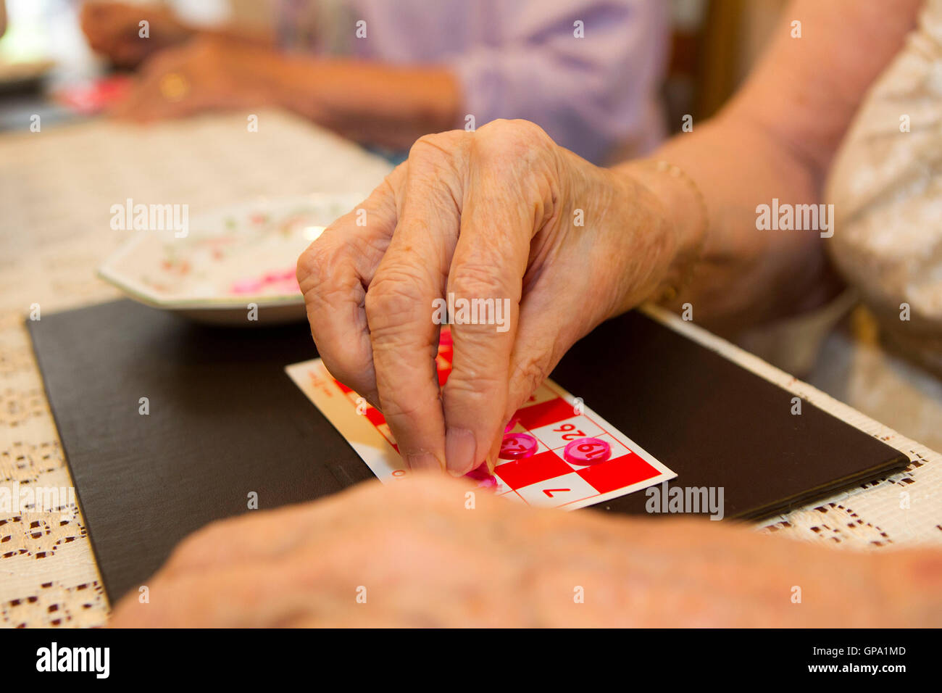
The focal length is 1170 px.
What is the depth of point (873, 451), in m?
0.36
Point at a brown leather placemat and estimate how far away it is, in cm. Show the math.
Position in the image: (306, 459)
Edge pixels: (56, 420), (906, 459)
Apparent size = √((906 − 56)² + (459 − 420)²) = 851 px
Real size ≈ 28.4 cm
Distance from the camera = focal length × real size ÷ apparent size = 1170 × 28.4 ÷ 851 = 39.0 cm
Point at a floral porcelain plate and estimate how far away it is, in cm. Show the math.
Position in the image: (222, 259)
Edge pixels: (100, 276), (361, 199)
Apparent size = √((361 − 100)² + (276 − 199)²) = 272 px
Real size ≈ 11.6 cm
Distance from the camera = focal length × real size ÷ apparent size = 1170 × 11.6 ÷ 272 = 49.9 cm
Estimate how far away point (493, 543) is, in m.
0.29
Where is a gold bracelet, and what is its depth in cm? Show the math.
Position in the image: (703, 235)
Edge pixels: (682, 169), (686, 288)
Apparent size = √((686 − 682)² + (288 − 169)²) = 119 px
Real size ≈ 4.9 cm
Distance from the camera = focal length × real size ÷ apparent size = 1170 × 4.9 ÷ 119 = 48.2 cm
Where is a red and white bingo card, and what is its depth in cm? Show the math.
Position in the image: (528, 446)
Edge pixels: (285, 370), (672, 477)
Apparent size = √((672 − 285)² + (477 − 370)²) = 402 px
Real size ≈ 12.9 cm
Distance from the camera = focal length × real size ÷ apparent size = 1170 × 12.9 ÷ 402 = 37.5 cm
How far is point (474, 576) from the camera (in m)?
0.28
